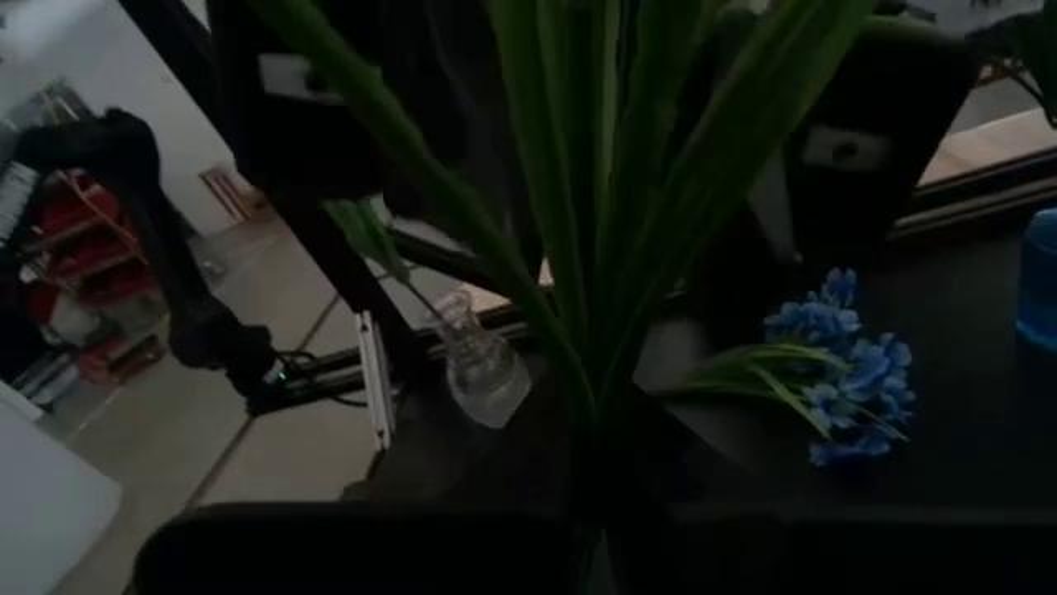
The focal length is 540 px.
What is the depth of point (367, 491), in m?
0.524
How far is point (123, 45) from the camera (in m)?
4.466
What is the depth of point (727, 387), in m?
0.427
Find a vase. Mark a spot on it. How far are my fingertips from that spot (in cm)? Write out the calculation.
Where the fingertips would meet: pixel (585, 391), depth: about 10.9 cm
Vase: pixel (489, 380), depth: about 48.5 cm
Ahead = object depth - fingertip depth = 48.5 - 10.9 = 37.6 cm
Right of the fingertips: about -5.0 cm
Down from the fingertips: about 5.5 cm
Total distance = sqrt(ahead^2 + right^2 + down^2) = sqrt(37.6^2 + (-5.0)^2 + 5.5^2) = 38.3 cm
